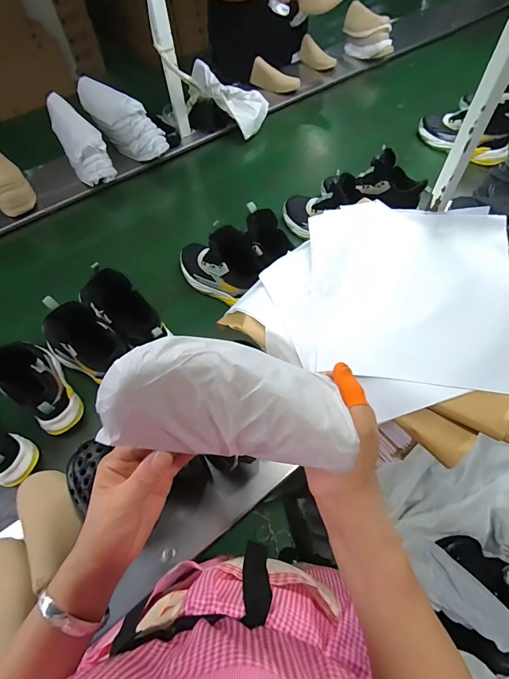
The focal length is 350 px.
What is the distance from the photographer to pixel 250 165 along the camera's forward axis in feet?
4.15

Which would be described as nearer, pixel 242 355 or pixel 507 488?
pixel 242 355

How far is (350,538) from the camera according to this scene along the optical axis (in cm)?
28.5

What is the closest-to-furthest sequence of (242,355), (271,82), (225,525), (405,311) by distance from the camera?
(242,355) → (405,311) → (225,525) → (271,82)

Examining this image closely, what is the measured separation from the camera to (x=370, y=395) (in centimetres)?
48.1

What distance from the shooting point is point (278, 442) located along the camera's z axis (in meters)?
0.26

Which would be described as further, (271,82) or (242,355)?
(271,82)

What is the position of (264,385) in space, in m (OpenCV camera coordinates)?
(0.007, 0.033, 0.250)

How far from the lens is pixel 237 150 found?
1.27m

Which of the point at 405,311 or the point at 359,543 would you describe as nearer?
the point at 359,543

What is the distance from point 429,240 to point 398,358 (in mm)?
243

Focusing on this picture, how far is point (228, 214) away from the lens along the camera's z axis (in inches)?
39.50

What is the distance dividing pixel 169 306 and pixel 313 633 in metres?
0.72

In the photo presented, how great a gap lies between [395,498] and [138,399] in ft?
2.81

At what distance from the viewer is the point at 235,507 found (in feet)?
2.03

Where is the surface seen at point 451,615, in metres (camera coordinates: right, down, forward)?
(0.418, 0.585, 0.742)

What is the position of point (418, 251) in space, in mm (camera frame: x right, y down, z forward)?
(279, -149, 594)

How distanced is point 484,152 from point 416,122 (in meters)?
0.28

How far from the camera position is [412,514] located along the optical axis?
86.3 cm

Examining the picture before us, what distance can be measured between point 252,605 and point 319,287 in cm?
41.9

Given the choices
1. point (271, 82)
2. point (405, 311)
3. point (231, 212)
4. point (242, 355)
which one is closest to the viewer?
point (242, 355)

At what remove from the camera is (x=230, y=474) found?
641 mm

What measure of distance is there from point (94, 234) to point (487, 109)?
0.96 metres
